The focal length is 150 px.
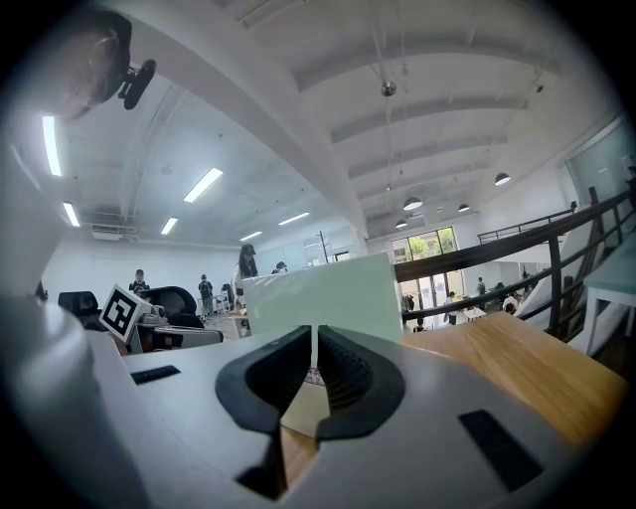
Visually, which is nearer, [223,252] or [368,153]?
[368,153]

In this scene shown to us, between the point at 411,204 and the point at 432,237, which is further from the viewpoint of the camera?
the point at 432,237

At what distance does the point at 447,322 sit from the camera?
15.020 feet

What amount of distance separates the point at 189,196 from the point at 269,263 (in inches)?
168.44

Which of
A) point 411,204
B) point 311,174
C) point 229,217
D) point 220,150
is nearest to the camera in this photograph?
point 311,174

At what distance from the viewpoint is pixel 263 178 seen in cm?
386.2

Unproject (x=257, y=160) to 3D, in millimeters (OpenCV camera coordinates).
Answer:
(-1369, -2179, 3108)

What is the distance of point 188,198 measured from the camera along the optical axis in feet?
7.732

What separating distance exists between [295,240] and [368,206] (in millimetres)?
3519

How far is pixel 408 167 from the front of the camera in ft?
12.799

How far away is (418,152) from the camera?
3378 mm

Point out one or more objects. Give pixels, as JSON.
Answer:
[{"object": "box", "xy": [318, 293]}]

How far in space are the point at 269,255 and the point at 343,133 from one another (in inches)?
203.42

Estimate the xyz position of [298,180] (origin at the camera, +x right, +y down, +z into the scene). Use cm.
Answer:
(-52.4, -220.9, 432.8)

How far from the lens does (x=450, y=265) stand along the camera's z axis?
516mm

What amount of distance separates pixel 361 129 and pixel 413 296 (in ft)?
26.067

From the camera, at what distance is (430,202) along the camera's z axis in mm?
5594

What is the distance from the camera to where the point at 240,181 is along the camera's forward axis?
144.48 inches
